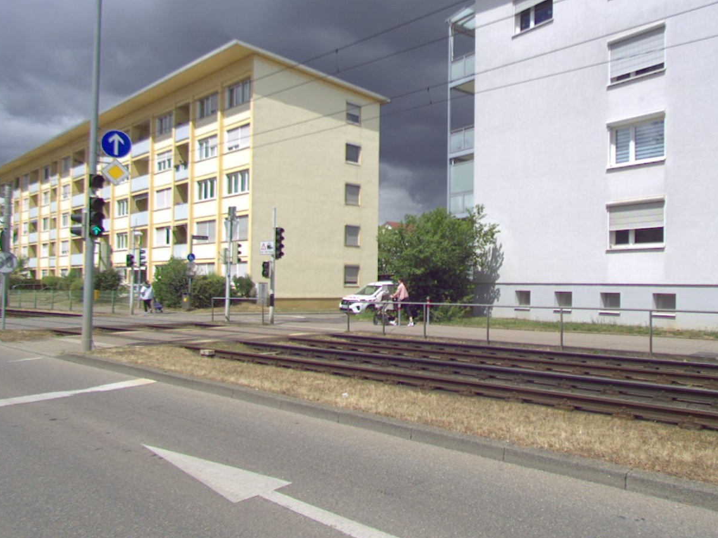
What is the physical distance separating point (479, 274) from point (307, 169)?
16.8 meters

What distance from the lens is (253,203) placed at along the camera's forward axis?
3445cm

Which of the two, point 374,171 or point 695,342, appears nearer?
point 695,342

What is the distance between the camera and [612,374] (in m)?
9.81

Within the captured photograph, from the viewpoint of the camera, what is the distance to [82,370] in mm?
10726

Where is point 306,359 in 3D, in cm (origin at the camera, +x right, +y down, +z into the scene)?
(-112, 190, 1304)

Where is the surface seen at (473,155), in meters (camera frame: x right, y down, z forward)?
(4.85, -4.67, 24.78)

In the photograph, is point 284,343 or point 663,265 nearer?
point 284,343

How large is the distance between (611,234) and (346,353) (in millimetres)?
10054

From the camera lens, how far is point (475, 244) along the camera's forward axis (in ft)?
77.0

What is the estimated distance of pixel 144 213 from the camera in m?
48.3

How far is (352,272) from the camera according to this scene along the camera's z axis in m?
39.2

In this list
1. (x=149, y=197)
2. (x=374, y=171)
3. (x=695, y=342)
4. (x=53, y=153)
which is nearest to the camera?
(x=695, y=342)

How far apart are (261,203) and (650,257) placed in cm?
2289

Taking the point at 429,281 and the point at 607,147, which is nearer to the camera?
the point at 607,147

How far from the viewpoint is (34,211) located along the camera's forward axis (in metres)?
68.9

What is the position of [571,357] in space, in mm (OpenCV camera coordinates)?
(4413, 1809, 11957)

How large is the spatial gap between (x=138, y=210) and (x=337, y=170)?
18440 mm

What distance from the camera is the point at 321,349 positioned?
15.5 meters

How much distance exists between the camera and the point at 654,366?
10.7 m

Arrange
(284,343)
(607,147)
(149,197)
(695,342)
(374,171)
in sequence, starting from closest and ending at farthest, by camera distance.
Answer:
(695,342), (284,343), (607,147), (374,171), (149,197)

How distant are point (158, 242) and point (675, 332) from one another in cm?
3691

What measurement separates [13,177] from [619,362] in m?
78.0
